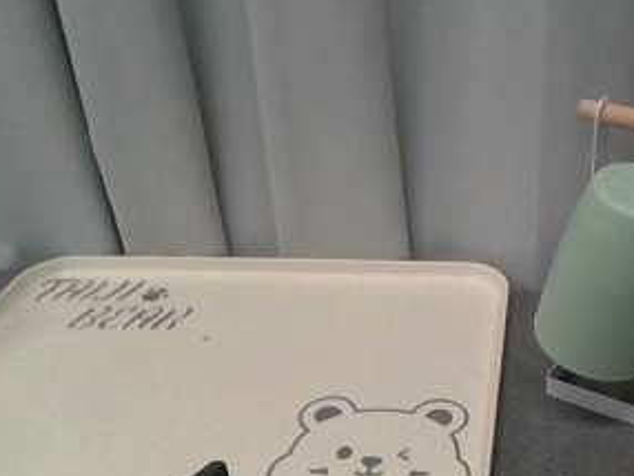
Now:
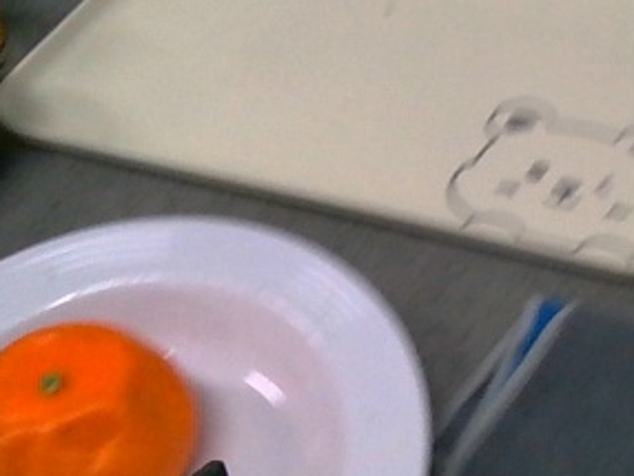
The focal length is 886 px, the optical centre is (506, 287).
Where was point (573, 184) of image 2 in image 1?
[377, 457]
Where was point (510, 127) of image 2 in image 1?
[319, 418]
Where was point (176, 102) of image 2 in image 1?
[8, 449]
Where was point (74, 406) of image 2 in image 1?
out of view
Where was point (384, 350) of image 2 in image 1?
out of view
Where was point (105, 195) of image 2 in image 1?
out of view
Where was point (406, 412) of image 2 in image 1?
out of view
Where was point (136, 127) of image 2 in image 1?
out of view
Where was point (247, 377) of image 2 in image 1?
out of view
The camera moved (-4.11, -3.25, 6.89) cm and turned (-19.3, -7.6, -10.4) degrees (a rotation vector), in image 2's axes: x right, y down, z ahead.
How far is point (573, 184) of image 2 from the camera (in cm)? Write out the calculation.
In image 1: (377, 457)
Lens distortion: small
Corrected for the turn = (377, 457) rotated by (19.3, 7.6, 10.4) degrees = (495, 141)
Shift in x = 495 − 573 = -78 px
Pixels from centre = 495 − 506 = -11 px
Depth = (focal length × move right − pixels from centre × move ahead) / shift = (886 × (-4.11) − (-11) × 6.89) / (-78) = (-3641.46 − (-75.79)) / (-78) = -3565.67 / (-78) = 45.7 cm
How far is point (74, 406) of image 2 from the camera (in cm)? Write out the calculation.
In image 1: out of view, so can't triangulate
Depth by eye ≈ 29.3 cm
